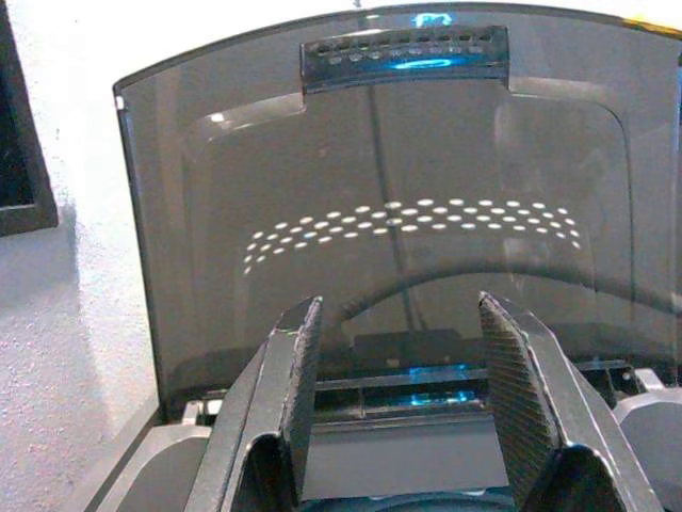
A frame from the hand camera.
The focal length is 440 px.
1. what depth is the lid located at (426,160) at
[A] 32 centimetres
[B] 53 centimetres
[A] 32 centimetres
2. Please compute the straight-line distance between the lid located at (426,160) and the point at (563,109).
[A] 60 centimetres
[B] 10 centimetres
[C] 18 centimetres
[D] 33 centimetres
[B] 10 centimetres
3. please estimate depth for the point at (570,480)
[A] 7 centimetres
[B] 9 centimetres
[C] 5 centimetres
[A] 7 centimetres
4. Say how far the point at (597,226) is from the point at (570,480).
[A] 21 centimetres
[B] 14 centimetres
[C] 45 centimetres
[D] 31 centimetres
[D] 31 centimetres
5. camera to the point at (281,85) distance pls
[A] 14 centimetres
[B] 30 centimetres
[B] 30 centimetres
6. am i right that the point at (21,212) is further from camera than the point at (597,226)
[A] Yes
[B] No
[A] Yes
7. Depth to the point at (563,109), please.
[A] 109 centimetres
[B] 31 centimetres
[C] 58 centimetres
[B] 31 centimetres
